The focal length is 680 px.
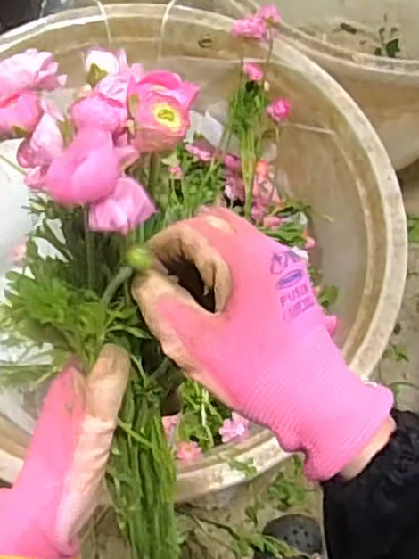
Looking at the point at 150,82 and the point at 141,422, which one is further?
the point at 141,422

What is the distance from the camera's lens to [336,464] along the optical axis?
0.301 metres

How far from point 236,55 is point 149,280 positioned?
856mm

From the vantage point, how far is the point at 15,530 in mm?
354

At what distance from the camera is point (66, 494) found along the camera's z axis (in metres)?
0.348

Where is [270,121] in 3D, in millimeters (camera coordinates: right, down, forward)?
(98, -256, 1116)

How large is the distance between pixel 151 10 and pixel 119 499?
2.883 feet

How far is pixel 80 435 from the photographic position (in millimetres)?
347

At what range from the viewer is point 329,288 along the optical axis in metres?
1.104

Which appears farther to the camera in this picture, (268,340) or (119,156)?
(268,340)

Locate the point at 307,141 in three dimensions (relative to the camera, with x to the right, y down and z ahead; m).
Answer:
(0.157, -0.223, 1.113)

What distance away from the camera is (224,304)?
0.308 m

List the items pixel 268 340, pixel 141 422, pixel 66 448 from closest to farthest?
pixel 268 340
pixel 66 448
pixel 141 422

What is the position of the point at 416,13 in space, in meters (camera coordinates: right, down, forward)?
(0.520, -0.669, 1.755)

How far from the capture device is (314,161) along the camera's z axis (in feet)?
3.687

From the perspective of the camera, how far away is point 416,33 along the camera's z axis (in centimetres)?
180.4

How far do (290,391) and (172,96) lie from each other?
0.452 ft

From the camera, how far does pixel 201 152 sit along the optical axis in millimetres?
1230

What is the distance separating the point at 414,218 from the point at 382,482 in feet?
4.687

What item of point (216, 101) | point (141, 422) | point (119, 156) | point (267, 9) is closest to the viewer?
point (119, 156)

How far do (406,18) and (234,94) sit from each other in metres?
0.875

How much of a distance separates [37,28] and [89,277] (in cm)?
84.8

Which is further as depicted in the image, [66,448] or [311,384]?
[66,448]
